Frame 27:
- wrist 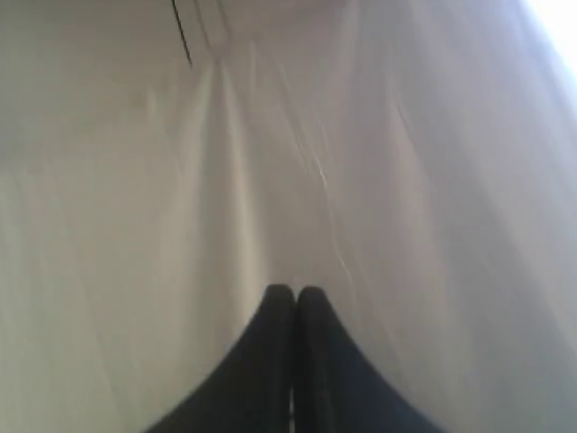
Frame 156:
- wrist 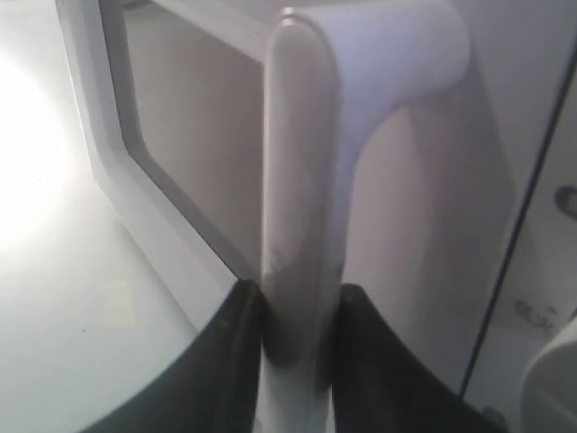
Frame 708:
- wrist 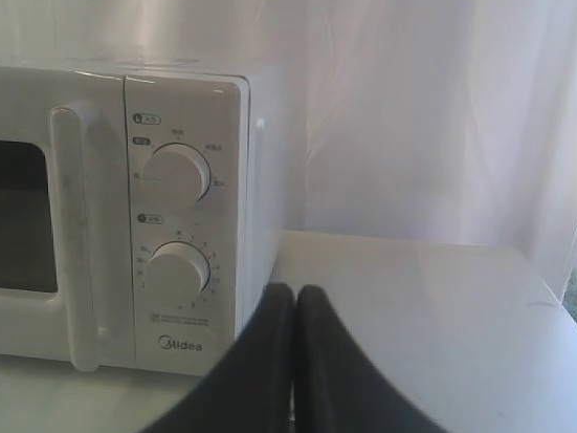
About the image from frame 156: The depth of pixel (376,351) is 3.5 in.
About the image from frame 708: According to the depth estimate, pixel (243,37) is 28.7 in from the camera.
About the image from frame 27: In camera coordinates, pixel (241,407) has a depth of 2.8 in.
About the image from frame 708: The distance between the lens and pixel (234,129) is 13.7 in.
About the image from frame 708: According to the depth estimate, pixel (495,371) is 18.0 in from the camera.
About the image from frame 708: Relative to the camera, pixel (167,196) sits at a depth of 14.1 in.
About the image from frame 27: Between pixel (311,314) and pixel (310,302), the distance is 0.2 in.
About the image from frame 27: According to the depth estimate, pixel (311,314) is 4.0 in from the camera.
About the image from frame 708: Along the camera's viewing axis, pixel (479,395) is 16.8 in out.
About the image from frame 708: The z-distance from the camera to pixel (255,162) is 16.2 in.
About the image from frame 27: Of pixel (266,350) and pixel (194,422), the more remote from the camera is pixel (266,350).
